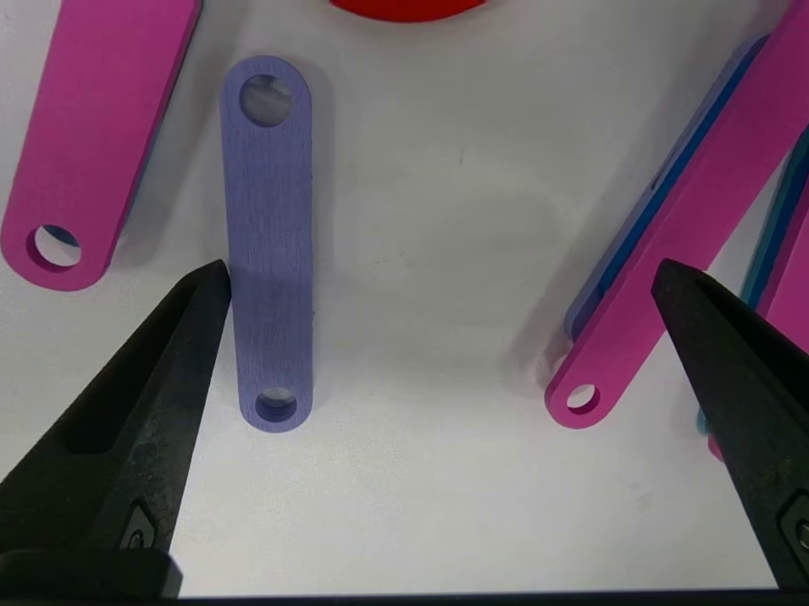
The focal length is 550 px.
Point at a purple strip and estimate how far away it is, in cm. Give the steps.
Position in the image: (267, 245)
Edge pixels: (265, 56), (270, 431)
Size in pixels = √((270 - 265)² + (431 - 56)²) = 375 px
Real size ≈ 8.6 cm
Distance from the camera = focal length · real size / size in pixels = 550 · 8.6 / 375 = 12.6 cm
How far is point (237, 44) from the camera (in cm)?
10.9
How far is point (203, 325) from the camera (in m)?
0.104
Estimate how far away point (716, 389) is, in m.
0.097
